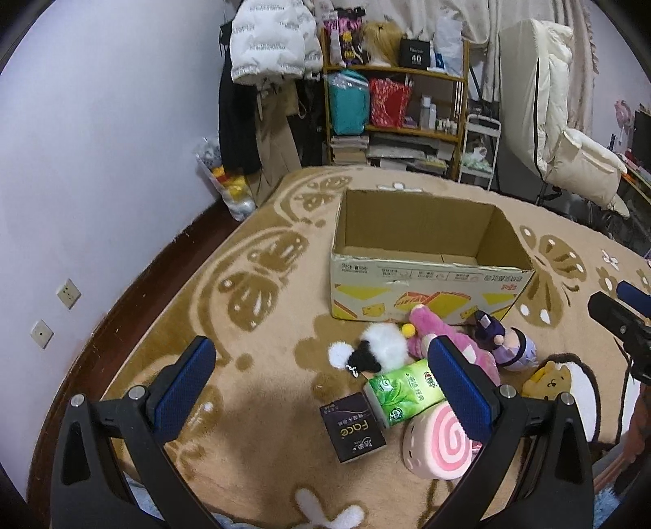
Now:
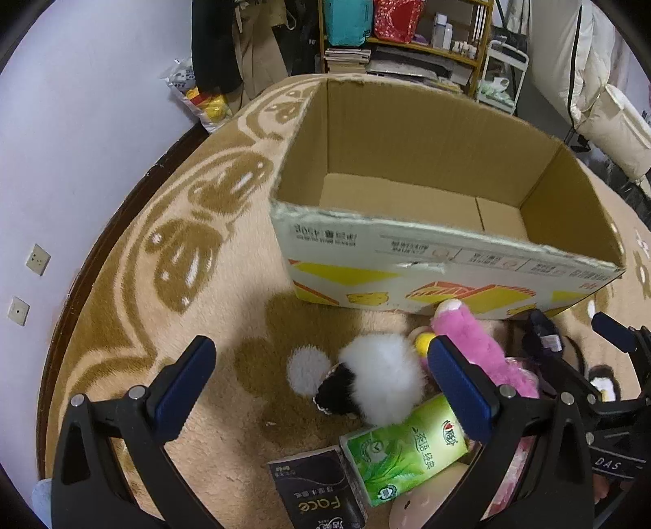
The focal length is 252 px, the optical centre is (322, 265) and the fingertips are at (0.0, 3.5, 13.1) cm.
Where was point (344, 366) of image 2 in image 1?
[363, 340]
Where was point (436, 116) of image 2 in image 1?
[409, 209]
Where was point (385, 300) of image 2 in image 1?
[383, 311]
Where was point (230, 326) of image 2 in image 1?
[289, 334]
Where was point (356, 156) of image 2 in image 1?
[362, 234]
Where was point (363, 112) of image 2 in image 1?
[367, 209]
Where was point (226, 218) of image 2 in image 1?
[278, 274]
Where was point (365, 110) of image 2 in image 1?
[368, 208]
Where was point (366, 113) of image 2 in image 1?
[368, 210]
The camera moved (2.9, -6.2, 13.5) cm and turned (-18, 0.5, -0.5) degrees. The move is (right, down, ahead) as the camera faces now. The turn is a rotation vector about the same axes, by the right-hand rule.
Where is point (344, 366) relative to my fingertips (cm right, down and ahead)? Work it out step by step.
Same point in image 1: (363, 340)
Lens distortion: small
With the camera's turn undone = (363, 340) rotated by (18, -0.5, 0.5) degrees = (359, 259)
Shift in y = 259 - 366 = -107 px
Pixels from centre = 259 - 265 = -6 px
Depth = (focal length * move down - pixels from centre * move ahead) / shift = (252 * (-6.2) - (-6) * 13.5) / (-107) = (-1562.4 - (-81)) / (-107) = -1481.4 / (-107) = 13.8 cm
Right of the camera ~ 1.3 cm
Down from the camera ~ 5.9 cm
Offset = (right, down, depth) - fingertips = (1.3, 5.9, 13.8) - (0.0, 3.5, 13.1) = (1.3, 2.4, 0.7) cm
Is that point where the fingertips would close? no
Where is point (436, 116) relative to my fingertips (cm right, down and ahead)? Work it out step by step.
Same point in image 1: (409, 209)
Lens distortion: too large to triangulate
Estimated depth ~ 16.8 cm
Right of the camera ~ 9.6 cm
Down from the camera ~ -12.5 cm
Offset = (right, down, depth) - fingertips = (9.6, -12.5, 16.8) - (0.0, 3.5, 13.1) = (9.6, -16.0, 3.7) cm
Is that point where the fingertips would close? no
